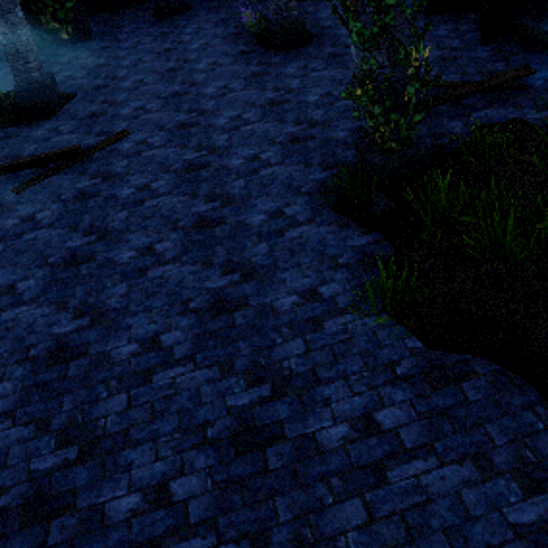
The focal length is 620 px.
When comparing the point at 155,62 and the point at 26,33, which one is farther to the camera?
the point at 155,62

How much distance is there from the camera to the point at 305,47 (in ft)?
38.0

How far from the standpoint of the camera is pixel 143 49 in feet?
44.3

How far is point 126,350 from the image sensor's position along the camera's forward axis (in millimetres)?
5810

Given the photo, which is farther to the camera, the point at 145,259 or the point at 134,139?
the point at 134,139

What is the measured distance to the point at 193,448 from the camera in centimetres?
486

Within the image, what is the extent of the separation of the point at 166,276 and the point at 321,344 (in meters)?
1.97

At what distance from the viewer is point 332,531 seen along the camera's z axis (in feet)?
13.7

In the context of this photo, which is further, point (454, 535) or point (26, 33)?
point (26, 33)

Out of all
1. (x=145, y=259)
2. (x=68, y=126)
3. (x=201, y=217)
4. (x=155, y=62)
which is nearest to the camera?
(x=145, y=259)

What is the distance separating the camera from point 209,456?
478cm

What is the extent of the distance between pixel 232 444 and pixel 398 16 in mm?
4178

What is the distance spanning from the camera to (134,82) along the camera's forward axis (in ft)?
38.5

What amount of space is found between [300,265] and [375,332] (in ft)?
4.00

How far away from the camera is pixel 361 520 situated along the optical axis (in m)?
4.20

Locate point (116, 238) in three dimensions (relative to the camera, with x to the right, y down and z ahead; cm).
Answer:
(-182, -46, 732)

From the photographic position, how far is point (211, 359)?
5509 millimetres

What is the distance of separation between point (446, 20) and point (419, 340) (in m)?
8.56

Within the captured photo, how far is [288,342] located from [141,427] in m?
1.33

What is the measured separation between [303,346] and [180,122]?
18.2ft

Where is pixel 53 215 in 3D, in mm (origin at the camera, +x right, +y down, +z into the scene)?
(-2833, -806, 8049)

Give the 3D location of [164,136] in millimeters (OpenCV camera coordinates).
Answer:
(-1687, -2165, 9389)

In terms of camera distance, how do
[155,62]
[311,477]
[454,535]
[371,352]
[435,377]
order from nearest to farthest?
[454,535]
[311,477]
[435,377]
[371,352]
[155,62]
